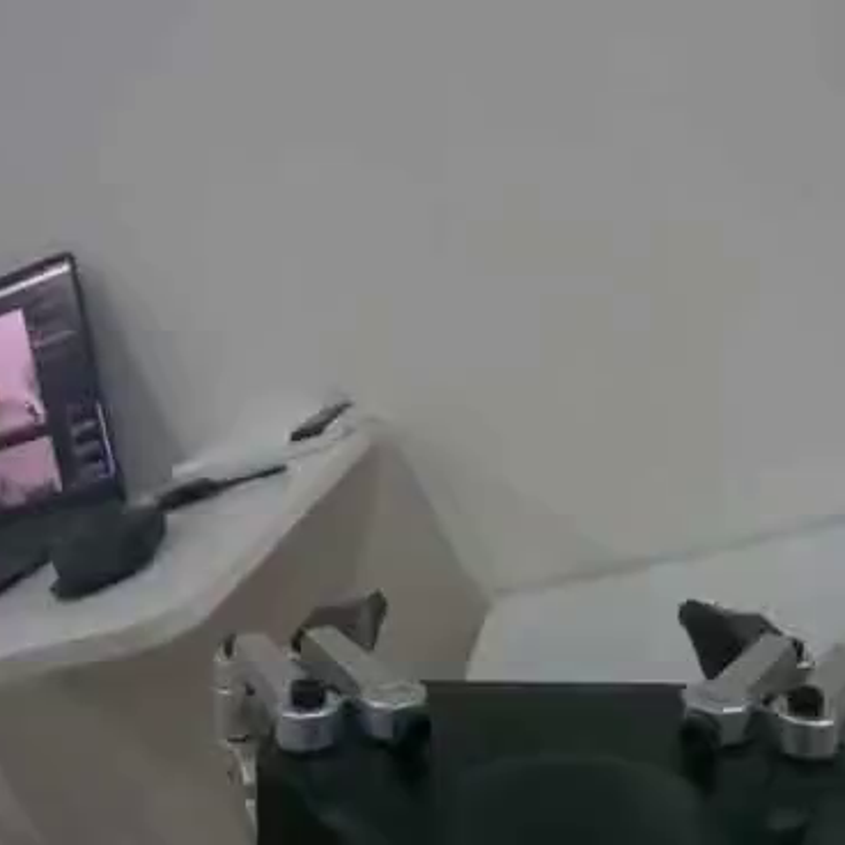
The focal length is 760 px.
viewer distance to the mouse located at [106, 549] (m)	0.50
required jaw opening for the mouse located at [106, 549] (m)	0.08
